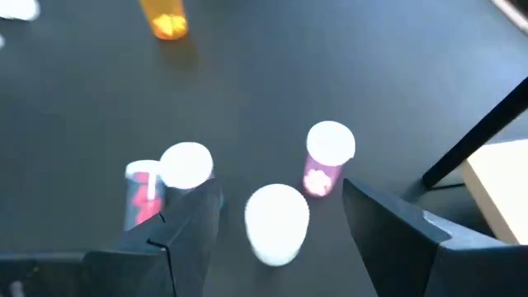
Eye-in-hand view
The white cap near [331, 141] — how wide is it in reality? In cm, please. Roughly is fine. Return JSON.
Answer: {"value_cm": 3}
Which of the orange bottle near [173, 27] and the white cap near [331, 141] is the camera farther from? Return JSON.
Answer: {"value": "orange bottle"}
